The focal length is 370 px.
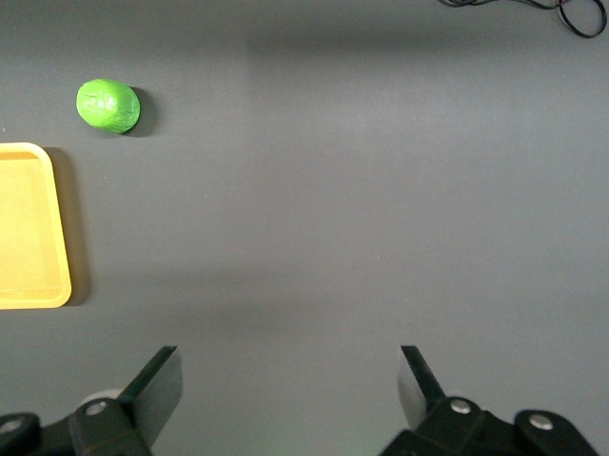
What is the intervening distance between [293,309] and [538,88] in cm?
50.0

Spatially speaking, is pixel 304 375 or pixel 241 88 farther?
pixel 304 375

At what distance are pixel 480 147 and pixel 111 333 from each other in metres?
0.67

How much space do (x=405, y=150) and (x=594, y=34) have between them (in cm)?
30.6

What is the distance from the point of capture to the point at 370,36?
529 millimetres

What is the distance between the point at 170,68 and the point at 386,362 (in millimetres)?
579

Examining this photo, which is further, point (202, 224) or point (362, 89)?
point (202, 224)

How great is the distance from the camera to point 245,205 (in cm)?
57.8

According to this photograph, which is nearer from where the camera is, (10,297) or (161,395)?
(161,395)

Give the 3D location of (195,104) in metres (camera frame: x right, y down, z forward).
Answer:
(-0.167, -0.189, 0.552)

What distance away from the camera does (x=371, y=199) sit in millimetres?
571

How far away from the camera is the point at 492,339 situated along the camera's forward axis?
1.992 ft

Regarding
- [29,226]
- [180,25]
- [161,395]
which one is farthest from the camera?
[29,226]

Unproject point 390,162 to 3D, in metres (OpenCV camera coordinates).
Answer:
(0.127, -0.101, 0.560)

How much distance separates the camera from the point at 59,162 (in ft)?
1.88

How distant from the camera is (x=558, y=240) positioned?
0.57 metres

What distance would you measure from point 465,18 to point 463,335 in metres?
0.49

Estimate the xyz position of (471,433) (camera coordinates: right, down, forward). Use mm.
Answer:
(42, 52, 93)

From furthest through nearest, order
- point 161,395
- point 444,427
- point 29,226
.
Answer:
point 29,226 > point 161,395 > point 444,427

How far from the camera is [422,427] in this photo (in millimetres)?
92

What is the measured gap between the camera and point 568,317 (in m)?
0.60

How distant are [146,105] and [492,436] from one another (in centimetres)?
59.4

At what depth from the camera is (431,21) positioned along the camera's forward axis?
1.716 feet
